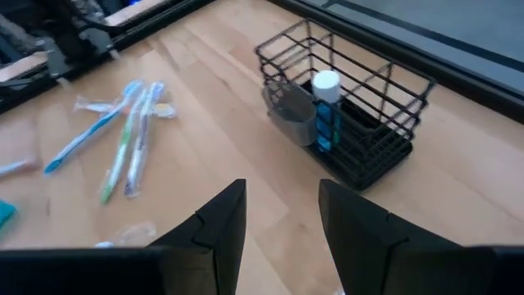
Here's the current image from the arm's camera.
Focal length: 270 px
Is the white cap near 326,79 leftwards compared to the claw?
No
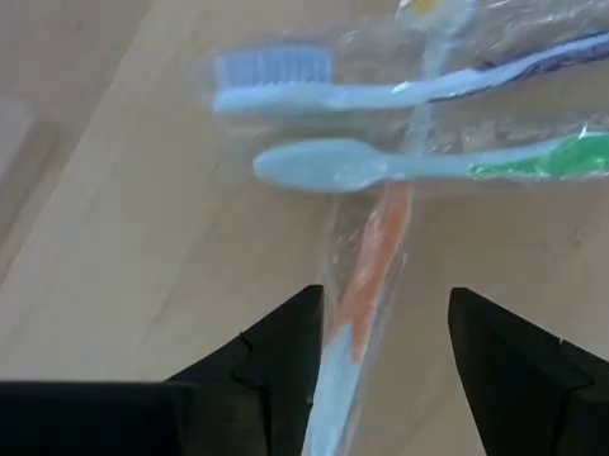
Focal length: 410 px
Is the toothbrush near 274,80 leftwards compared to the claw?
Yes
